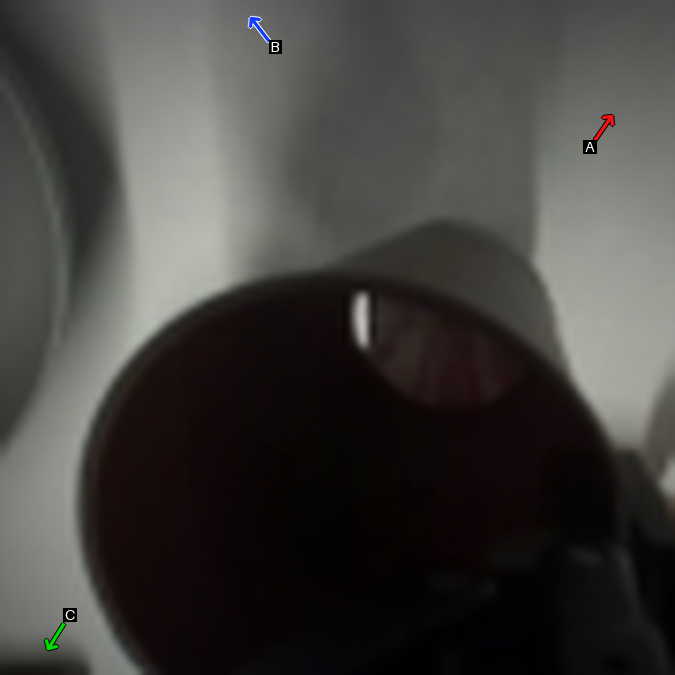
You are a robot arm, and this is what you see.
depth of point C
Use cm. 34.0
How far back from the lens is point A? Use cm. 27.3
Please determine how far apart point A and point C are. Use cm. 27.0
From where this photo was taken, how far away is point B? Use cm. 26.9
